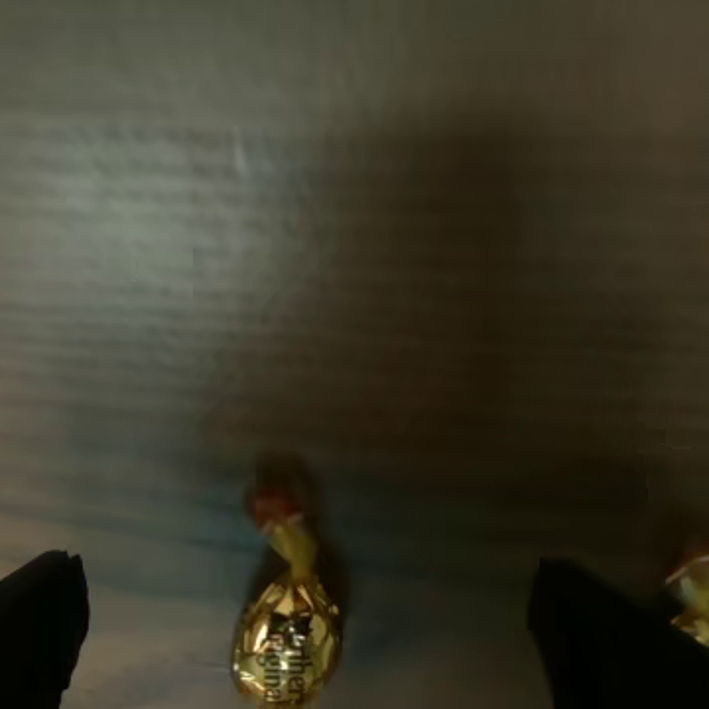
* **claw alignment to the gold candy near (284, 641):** 1 cm left and 3 cm down.
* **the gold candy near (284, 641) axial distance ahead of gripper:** 1 cm.
